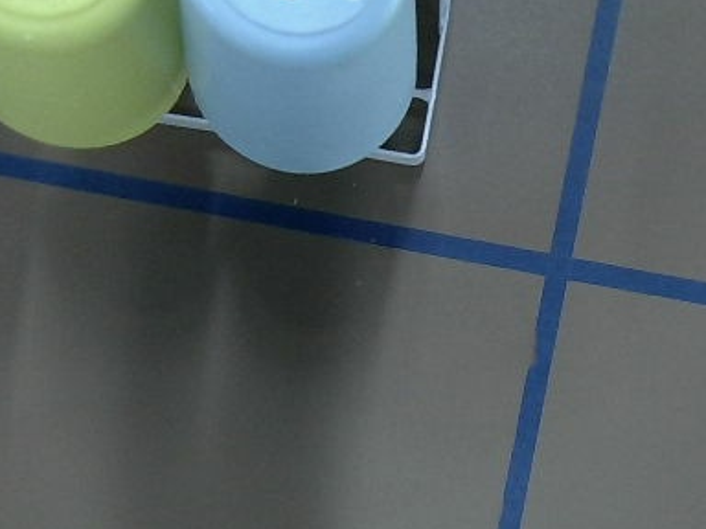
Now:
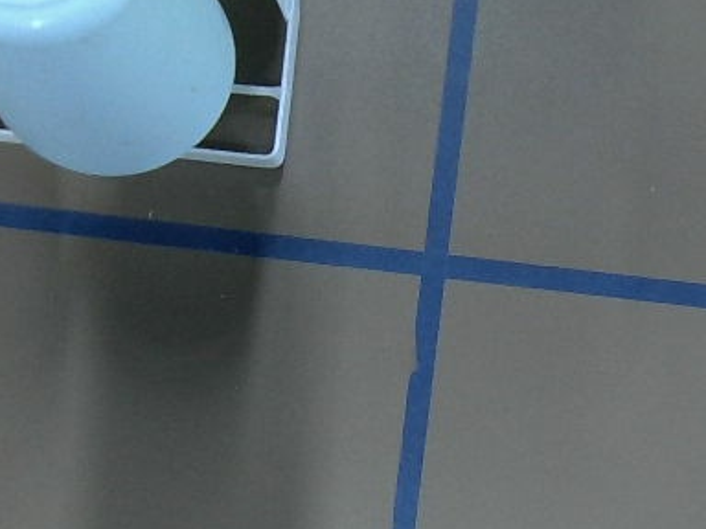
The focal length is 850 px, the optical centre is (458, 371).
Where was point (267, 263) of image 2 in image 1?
[402, 254]
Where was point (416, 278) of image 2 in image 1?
[540, 277]
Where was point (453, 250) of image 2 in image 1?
[576, 254]
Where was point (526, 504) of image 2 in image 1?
[627, 496]
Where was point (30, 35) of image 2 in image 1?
[295, 57]
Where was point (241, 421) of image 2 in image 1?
[368, 401]
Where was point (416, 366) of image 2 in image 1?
[534, 361]
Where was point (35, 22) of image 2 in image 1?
[302, 46]
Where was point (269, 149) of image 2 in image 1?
[415, 149]
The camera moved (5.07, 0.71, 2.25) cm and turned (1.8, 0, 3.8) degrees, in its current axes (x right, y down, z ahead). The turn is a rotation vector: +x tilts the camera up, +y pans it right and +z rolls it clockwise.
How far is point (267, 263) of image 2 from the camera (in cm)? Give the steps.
Same point in image 1: (402, 254)
Lens distortion: small
Corrected for the turn = (402, 254) rotated by (-1.8, 0, -3.8) degrees = (395, 285)
Parallax in x = 395 - 267 = 128 px
Pixels from centre = 395 - 458 = -63 px
Depth = (focal length × move right - pixels from centre × move ahead) / parallax = (850 × 5.07 - (-63) × 2.25) / 128 = (4309.5 - (-141.75)) / 128 = 4451.25 / 128 = 34.8 cm
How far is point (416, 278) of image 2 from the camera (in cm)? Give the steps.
Same point in image 1: (540, 277)
Lens distortion: small
Corrected for the turn = (540, 277) rotated by (-1.8, 0, -3.8) degrees = (534, 299)
Parallax in x = 534 - 416 = 118 px
Pixels from centre = 534 - 458 = 76 px
Depth = (focal length × move right - pixels from centre × move ahead) / parallax = (850 × 5.07 - 76 × 2.25) / 118 = (4309.5 - 171) / 118 = 4138.5 / 118 = 35.1 cm
